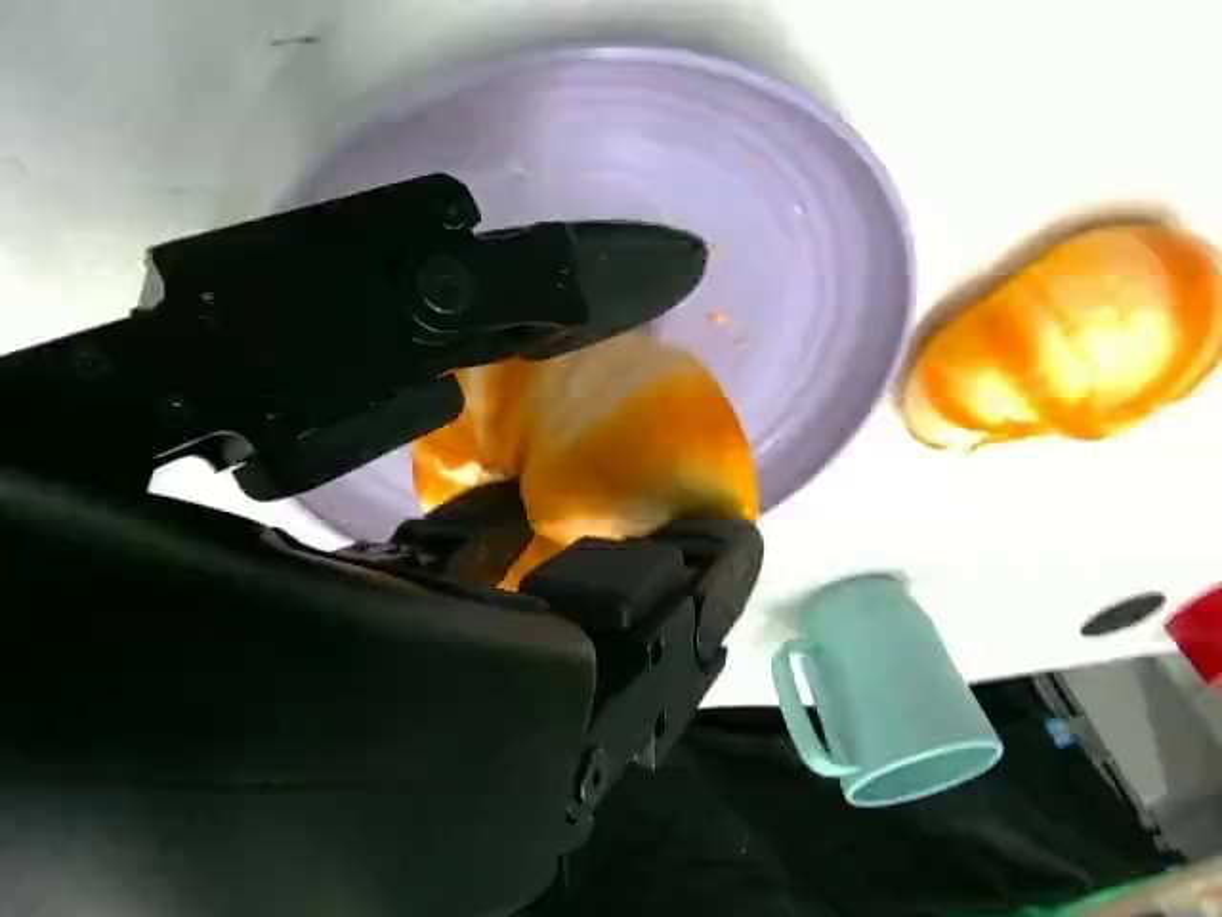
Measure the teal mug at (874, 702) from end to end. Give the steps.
Real size ~ 11.0 cm
Edges: (812, 595), (927, 795)
Apparent size = sqrt((927 - 812)**2 + (795 - 595)**2) = 231 px
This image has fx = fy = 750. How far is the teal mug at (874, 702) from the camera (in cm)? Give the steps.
Distance from the camera = focal length * real size / apparent size = 750 * 11.0 / 231 = 35.7 cm
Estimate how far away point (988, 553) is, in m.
0.395
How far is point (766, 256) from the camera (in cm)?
22.0
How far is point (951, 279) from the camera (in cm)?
24.7
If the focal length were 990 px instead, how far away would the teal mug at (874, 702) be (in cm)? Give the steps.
Distance from the camera = focal length * real size / apparent size = 990 * 11.0 / 231 = 47.1 cm
